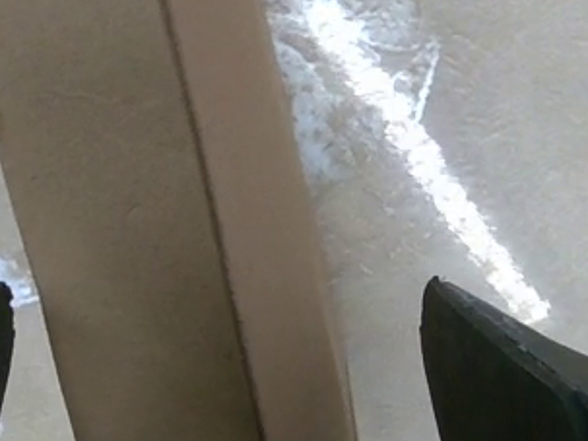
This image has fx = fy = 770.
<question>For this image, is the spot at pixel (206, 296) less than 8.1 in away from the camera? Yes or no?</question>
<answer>yes</answer>
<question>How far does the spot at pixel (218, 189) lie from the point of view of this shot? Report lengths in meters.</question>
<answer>about 0.131 m</answer>
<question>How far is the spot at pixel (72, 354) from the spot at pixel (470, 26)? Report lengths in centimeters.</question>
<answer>about 14.6 cm</answer>
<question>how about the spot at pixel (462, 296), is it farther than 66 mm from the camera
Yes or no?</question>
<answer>yes</answer>
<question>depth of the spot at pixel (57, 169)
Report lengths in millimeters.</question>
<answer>about 131 mm</answer>
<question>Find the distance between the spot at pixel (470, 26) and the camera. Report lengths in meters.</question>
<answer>about 0.220 m</answer>
